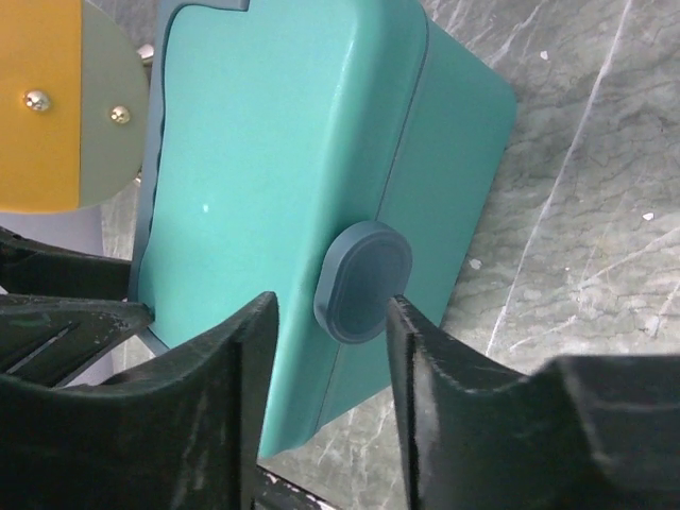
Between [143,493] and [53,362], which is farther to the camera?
[53,362]

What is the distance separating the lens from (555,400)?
3.7 centimetres

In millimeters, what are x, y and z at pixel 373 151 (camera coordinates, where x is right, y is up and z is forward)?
(9, 37, 153)

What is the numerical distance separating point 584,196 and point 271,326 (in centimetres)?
19.1

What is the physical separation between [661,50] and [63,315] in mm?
332

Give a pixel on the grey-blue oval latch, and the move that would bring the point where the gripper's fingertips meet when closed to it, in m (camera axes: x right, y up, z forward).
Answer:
[362,282], offset (0.009, 0.006, 0.007)

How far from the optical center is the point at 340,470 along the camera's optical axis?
0.368 meters

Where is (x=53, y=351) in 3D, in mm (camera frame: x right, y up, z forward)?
(-155, -52, 217)

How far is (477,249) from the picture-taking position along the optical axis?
0.275 metres

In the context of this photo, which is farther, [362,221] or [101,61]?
[101,61]

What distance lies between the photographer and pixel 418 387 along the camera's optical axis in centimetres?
8.8

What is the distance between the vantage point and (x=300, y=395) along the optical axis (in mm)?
175

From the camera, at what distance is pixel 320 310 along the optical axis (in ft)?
0.508

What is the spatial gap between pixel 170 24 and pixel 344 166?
0.136m

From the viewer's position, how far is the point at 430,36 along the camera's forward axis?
0.155 meters

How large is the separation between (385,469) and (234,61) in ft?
1.025

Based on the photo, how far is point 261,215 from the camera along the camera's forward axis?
17.2 centimetres

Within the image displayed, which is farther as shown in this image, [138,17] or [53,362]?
[138,17]
